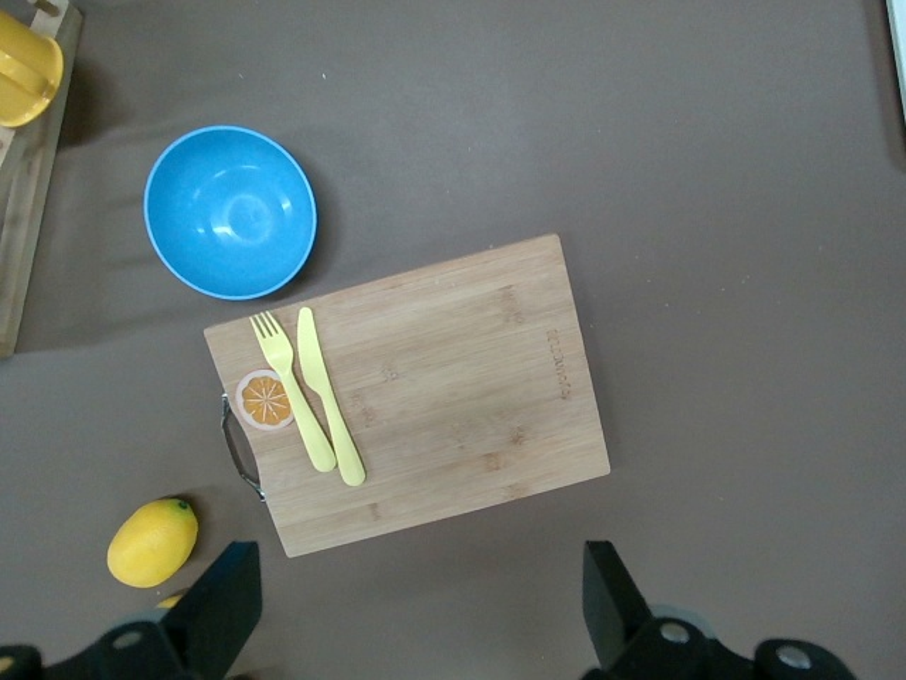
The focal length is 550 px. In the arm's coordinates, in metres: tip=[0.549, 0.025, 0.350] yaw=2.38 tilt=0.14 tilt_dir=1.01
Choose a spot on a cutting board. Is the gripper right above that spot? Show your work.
Cutting board: at (457, 364)
Where the gripper would land: (435, 330)
Offset right in the picture ≈ 0.020 m
Offset up in the picture ≈ -0.032 m
Picture right, in the arm's axes = (cos(yaw), sin(yaw)) = (cos(2.38), sin(2.38)) = (-0.724, 0.690)
Picture up, in the arm's axes = (-sin(yaw), cos(yaw)) = (-0.690, -0.724)
Move = offset right × picture right + offset up × picture up = 0.020 × (-0.724, 0.690) + (-0.032) × (-0.690, -0.724) = (0.008, 0.037) m
Target = tip + move = (0.549, 0.025) + (0.008, 0.037) = (0.557, 0.062) m
Length of the move = √(0.008² + 0.037²) = 0.038 m
Lined up (within 0.02 m)? 0.038 ≥ 0.02, so no
